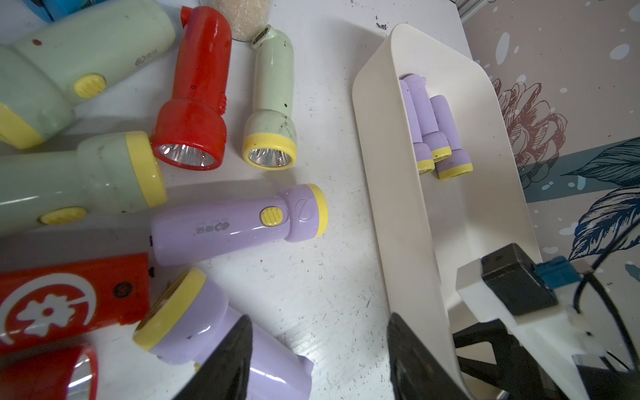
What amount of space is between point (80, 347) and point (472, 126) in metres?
0.512

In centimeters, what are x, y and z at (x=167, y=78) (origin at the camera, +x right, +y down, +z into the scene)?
(-12.4, -9.0, 18.3)

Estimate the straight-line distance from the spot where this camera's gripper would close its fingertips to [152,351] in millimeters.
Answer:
97

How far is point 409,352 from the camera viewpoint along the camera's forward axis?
2.85 inches

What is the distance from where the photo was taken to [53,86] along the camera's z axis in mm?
121

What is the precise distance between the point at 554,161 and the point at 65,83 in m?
0.785

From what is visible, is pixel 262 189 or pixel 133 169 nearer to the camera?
pixel 133 169

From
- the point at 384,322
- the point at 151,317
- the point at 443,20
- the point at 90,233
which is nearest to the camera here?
the point at 151,317

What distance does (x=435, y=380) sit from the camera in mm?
62

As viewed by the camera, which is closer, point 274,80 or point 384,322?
point 274,80

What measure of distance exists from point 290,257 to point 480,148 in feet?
1.215

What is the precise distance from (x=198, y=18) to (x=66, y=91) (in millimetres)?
100

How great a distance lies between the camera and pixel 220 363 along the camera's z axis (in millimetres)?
68

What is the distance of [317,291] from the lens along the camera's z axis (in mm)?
216

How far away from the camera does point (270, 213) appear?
165 mm

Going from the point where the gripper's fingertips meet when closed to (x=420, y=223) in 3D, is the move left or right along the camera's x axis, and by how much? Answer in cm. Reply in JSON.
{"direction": "right", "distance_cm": 9.5}

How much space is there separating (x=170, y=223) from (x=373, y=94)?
0.227 meters

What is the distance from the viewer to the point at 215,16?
18.0cm

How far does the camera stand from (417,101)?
1.024 feet

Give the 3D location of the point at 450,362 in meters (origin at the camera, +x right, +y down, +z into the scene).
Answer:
(0.114, 0.136, 0.195)

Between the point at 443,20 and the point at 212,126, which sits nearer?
the point at 212,126

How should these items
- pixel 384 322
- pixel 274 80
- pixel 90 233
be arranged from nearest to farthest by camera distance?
pixel 90 233 → pixel 274 80 → pixel 384 322

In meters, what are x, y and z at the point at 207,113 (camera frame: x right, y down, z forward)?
(-0.077, -0.053, 0.155)

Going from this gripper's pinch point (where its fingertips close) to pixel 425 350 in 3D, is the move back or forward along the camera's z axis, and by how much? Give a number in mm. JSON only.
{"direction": "back", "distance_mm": 22}

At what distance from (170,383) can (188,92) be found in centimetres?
18.4

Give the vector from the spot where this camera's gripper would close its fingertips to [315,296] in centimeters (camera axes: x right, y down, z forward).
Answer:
(-0.3, 4.0, 12.0)

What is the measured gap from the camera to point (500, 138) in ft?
1.180
